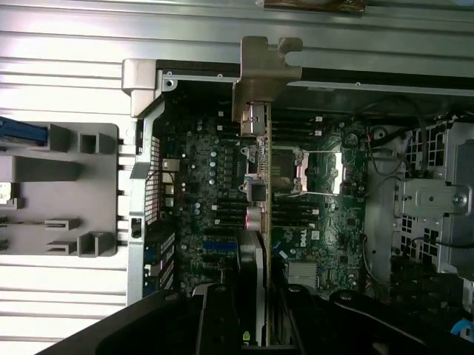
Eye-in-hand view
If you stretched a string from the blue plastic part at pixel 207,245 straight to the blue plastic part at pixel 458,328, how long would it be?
It comes to 34.5 centimetres.
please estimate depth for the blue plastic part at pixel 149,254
Maybe 32.8 centimetres.
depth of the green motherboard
About 44.2 centimetres from the camera.
